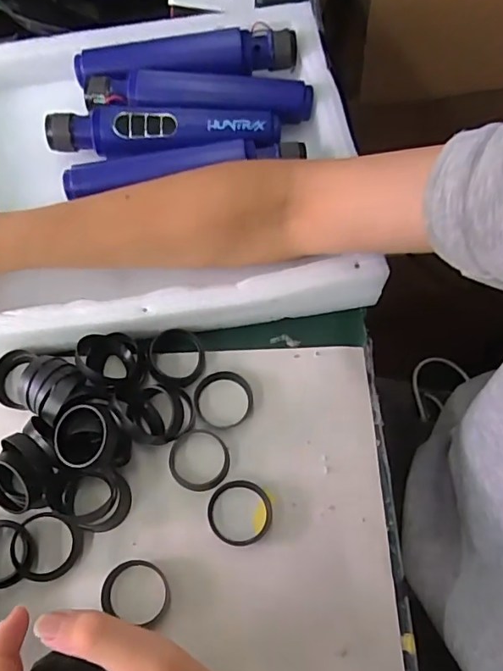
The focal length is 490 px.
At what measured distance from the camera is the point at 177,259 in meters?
0.373

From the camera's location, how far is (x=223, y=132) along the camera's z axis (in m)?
0.420

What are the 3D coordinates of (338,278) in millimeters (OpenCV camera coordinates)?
(62, -39, 372)

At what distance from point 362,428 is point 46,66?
16.57 inches

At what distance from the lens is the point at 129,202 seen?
1.154ft

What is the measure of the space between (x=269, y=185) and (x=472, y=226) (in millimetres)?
131

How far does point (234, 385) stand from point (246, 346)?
0.113ft

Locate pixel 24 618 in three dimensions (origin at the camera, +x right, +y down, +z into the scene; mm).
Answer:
(-111, 138, 219)

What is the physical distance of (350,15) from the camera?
66.7cm

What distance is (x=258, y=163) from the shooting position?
36.2 cm

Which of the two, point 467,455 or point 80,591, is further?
point 467,455

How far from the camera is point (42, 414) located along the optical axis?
1.090ft

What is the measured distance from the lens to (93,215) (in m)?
0.344

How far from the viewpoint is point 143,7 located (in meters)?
0.544

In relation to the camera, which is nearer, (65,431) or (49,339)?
(65,431)

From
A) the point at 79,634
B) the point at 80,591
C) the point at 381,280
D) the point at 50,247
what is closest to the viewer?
the point at 79,634

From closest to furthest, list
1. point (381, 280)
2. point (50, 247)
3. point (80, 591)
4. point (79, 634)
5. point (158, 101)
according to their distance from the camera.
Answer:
point (79, 634)
point (80, 591)
point (50, 247)
point (381, 280)
point (158, 101)

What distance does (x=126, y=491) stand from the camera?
1.106 feet

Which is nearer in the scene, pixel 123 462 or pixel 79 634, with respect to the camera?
pixel 79 634

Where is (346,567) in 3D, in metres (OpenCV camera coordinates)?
(0.064, 0.158, 0.322)

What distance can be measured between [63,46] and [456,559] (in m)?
0.552

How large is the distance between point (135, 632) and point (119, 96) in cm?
40.9

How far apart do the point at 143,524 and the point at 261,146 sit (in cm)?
30.4
